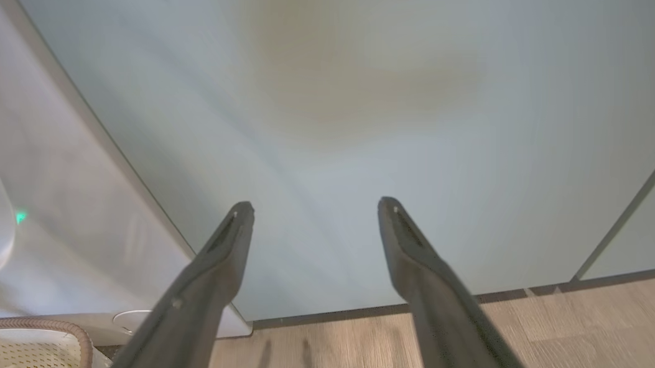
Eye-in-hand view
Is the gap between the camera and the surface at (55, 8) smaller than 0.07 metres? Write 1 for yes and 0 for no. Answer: 0
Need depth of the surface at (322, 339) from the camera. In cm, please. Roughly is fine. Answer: 45 centimetres.
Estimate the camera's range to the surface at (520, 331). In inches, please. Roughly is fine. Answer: 17 inches.
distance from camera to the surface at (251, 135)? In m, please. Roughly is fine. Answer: 0.19 metres.
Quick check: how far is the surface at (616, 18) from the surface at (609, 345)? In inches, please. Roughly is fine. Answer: 18 inches.
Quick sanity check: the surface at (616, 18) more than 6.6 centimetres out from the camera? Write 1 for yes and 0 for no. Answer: 1
